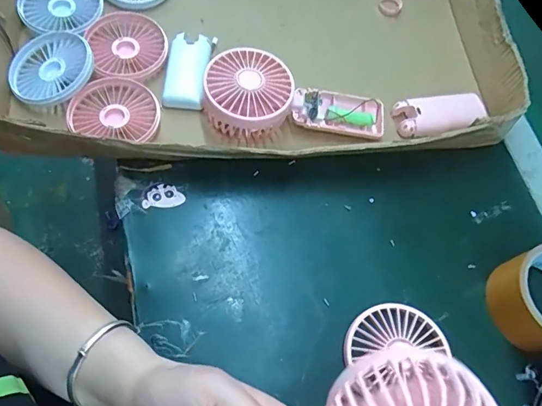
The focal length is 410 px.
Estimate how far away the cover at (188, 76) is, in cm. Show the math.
Opposite edges: (199, 34), (183, 109)
Real size ≈ 8.2 cm
Apparent size = √((199 - 183)² + (109 - 34)²) = 77 px
Depth = focal length · real size / apparent size = 410 · 8.2 / 77 = 43.7 cm
